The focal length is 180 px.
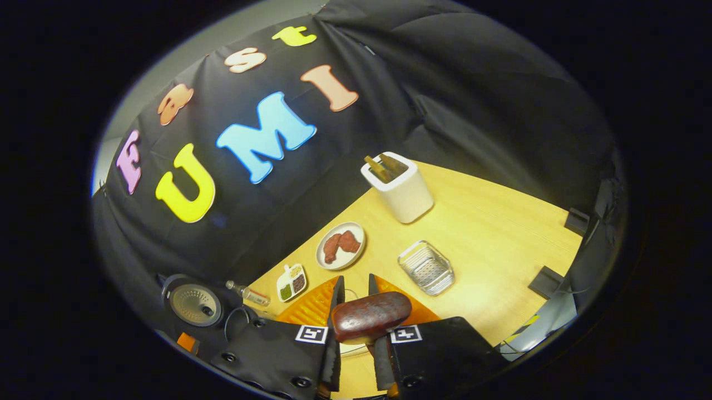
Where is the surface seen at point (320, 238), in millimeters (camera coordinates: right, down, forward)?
(-155, 161, 705)

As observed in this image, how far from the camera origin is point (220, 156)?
0.533 m

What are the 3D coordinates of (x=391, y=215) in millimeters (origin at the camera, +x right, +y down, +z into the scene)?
(111, 47, 583)

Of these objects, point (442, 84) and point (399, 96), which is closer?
point (442, 84)

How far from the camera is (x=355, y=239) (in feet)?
1.841

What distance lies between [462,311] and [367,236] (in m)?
0.390

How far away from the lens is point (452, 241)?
15.08 inches

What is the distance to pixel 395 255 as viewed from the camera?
1.484 ft

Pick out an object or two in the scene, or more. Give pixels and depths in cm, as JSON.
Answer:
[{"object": "dark brown wooden spoon", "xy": [370, 319], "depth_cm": 6.4}, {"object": "white square chopstick holder", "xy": [401, 191], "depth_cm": 43.1}]

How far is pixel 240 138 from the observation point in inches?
21.74

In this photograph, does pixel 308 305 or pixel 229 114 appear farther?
pixel 229 114

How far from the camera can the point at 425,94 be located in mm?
704

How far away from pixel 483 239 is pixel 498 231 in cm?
4.7

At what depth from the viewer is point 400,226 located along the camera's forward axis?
0.520 m

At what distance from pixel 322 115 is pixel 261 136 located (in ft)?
0.936

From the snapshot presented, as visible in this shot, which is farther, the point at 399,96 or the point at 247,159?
the point at 399,96

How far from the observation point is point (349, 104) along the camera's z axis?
28.60 inches

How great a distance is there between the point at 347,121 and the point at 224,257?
37.01 inches
